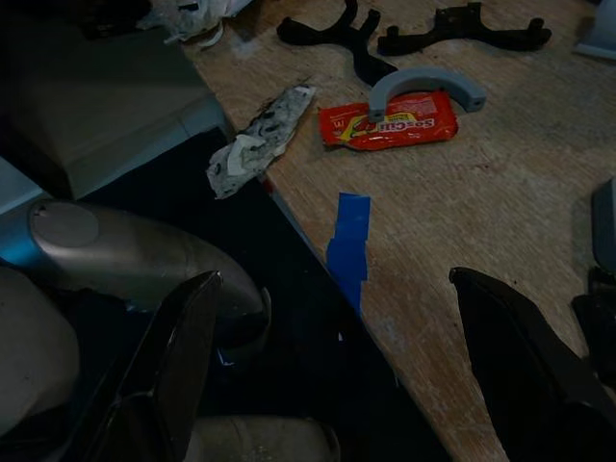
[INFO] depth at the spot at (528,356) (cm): 7.1
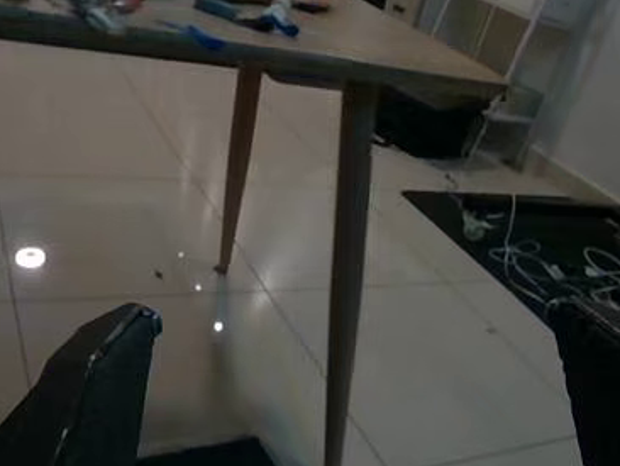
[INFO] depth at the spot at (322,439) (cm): 123.0
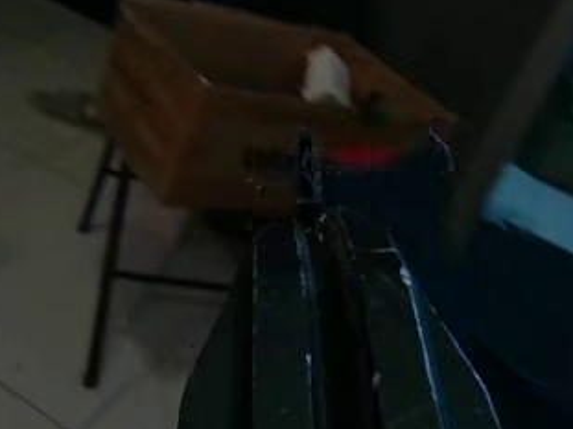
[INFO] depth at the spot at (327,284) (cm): 8.8
